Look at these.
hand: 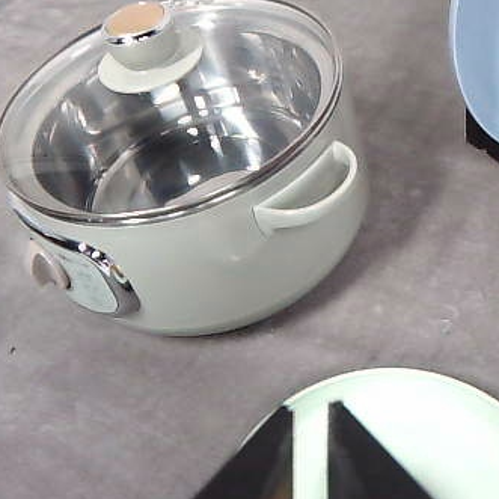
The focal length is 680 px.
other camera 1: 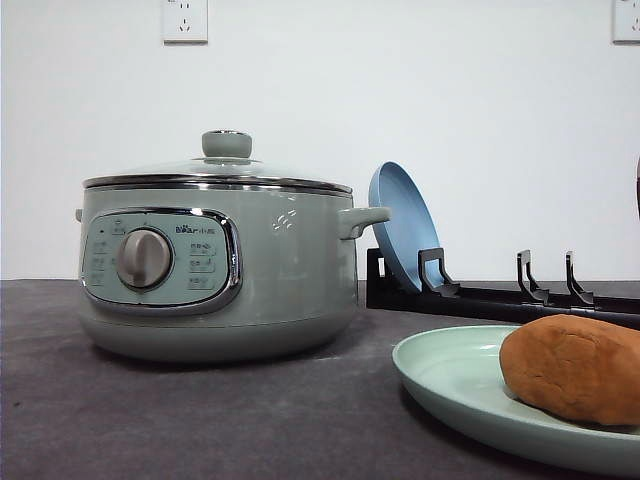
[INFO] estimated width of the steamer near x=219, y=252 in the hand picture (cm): 22.5
